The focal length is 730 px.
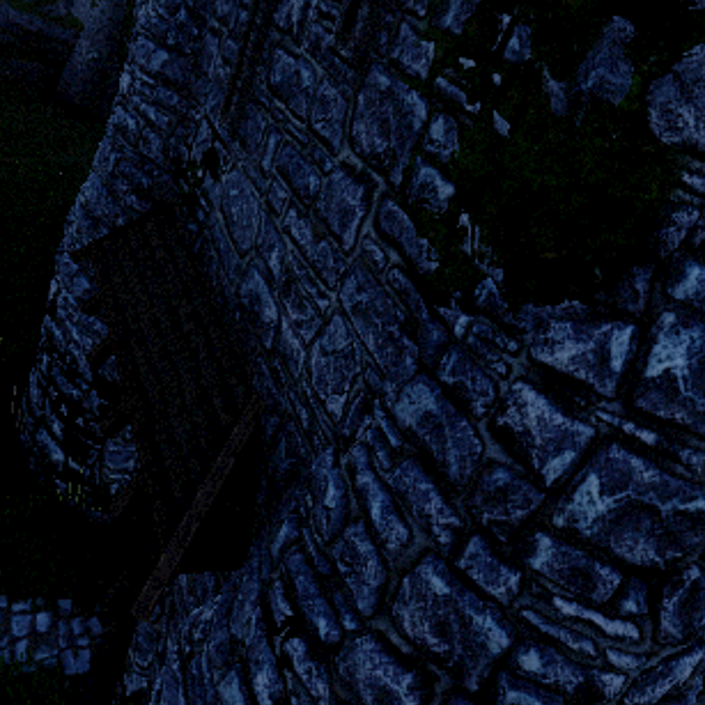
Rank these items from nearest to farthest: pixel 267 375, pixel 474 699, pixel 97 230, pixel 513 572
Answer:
pixel 513 572, pixel 474 699, pixel 267 375, pixel 97 230

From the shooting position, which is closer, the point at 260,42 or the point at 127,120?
the point at 260,42

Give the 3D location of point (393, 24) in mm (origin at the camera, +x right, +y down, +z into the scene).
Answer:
(349, -2741, 5857)

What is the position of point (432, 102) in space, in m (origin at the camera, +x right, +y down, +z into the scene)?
(0.60, -1.89, 5.43)

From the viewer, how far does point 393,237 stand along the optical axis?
19.2 ft

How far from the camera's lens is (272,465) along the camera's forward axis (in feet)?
24.9

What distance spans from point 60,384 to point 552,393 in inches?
412

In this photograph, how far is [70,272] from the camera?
40.8 feet

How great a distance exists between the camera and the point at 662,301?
4.28m

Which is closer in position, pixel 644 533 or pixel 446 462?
pixel 644 533

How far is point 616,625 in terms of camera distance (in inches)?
191

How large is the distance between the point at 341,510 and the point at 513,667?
1.53 meters

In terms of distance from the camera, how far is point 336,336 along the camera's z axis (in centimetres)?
657

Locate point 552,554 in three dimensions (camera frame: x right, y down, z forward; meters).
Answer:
(1.10, 1.10, 4.70)

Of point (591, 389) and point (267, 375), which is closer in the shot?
point (591, 389)

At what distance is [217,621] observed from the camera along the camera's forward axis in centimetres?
733

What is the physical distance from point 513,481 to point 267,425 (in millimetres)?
3473

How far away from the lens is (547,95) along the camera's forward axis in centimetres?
449

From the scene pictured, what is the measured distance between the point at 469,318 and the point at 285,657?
3135 millimetres

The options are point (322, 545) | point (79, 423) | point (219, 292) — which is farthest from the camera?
point (79, 423)

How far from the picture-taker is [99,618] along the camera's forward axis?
12018 mm

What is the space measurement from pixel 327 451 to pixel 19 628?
25.2 ft

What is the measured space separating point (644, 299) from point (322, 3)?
4.48 metres
